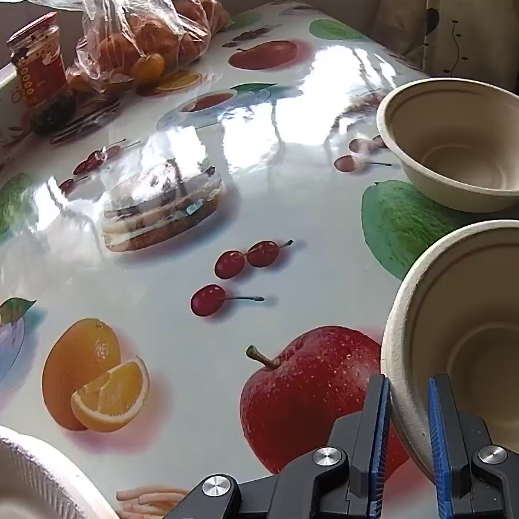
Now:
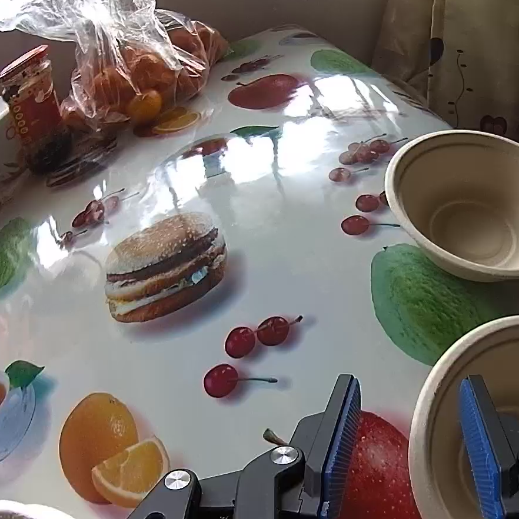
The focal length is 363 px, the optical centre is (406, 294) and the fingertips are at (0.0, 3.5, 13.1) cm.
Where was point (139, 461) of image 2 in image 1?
[120, 382]
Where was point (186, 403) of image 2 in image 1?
[172, 323]
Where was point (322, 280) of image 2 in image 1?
[313, 210]
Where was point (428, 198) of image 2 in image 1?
[419, 139]
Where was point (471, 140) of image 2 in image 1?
[460, 87]
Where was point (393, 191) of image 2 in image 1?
[384, 125]
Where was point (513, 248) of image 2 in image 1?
[503, 184]
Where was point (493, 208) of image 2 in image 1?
[484, 151]
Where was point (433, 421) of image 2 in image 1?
[412, 329]
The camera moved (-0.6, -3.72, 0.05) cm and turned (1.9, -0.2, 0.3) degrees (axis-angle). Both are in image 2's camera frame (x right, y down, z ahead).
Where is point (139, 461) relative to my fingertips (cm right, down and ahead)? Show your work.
In image 1: (120, 382)
Lens distortion: too large to triangulate
Estimated depth ≈ 13.7 cm
Right of the camera ≈ -14.0 cm
Down from the camera ≈ 8.8 cm
Offset = (right, down, depth) - fingertips = (-14.0, 8.8, 13.7) - (0.0, 3.5, 13.1) = (-14.0, 5.3, 0.6) cm
Is that point where the fingertips would close? no
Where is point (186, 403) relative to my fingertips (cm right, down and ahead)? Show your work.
In image 1: (172, 323)
Lens distortion: too large to triangulate
Estimated depth ≈ 16.2 cm
Right of the camera ≈ -11.8 cm
Down from the camera ≈ 5.8 cm
Offset = (right, down, depth) - fingertips = (-11.8, 5.8, 16.2) - (0.0, 3.5, 13.1) = (-11.8, 2.3, 3.1) cm
Is that point where the fingertips would close? no
